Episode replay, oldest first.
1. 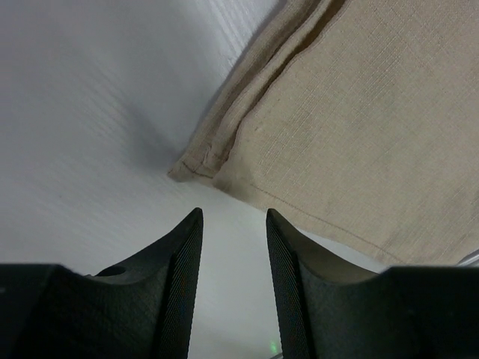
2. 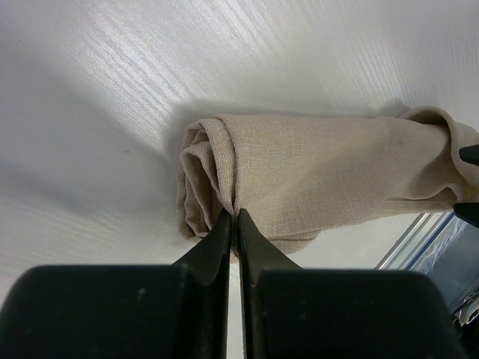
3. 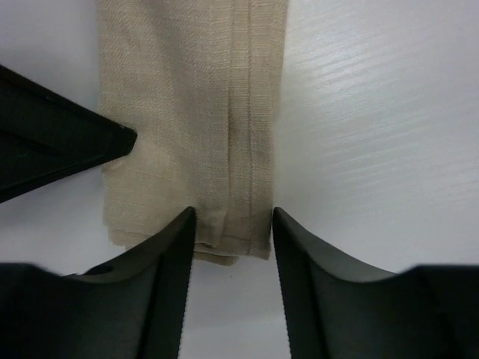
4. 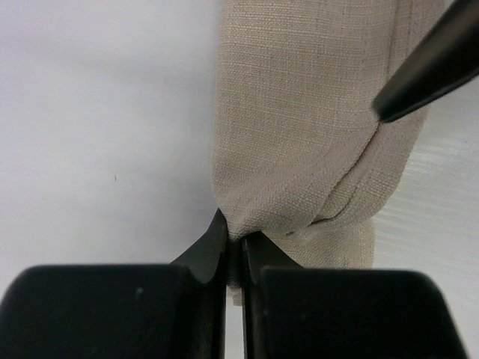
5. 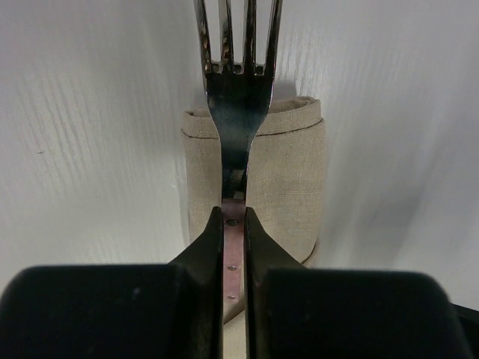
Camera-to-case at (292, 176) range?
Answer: Close to 153 mm.
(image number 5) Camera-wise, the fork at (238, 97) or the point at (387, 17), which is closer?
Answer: The nearer one is the fork at (238, 97).
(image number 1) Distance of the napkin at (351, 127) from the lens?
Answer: 158 mm, roughly.
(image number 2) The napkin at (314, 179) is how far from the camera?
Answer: Close to 180 mm.
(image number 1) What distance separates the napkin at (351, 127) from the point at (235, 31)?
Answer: It's about 80 mm.
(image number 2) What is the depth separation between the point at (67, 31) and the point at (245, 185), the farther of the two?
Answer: The point at (245, 185) is 36 mm farther back.
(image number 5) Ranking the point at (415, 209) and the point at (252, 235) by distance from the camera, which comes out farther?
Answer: The point at (415, 209) sits farther back.
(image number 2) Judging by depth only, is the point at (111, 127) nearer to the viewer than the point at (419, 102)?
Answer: Yes
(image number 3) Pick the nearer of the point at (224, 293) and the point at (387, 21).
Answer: Pretty sure it's the point at (387, 21).
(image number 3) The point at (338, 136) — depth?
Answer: 146 mm from the camera.
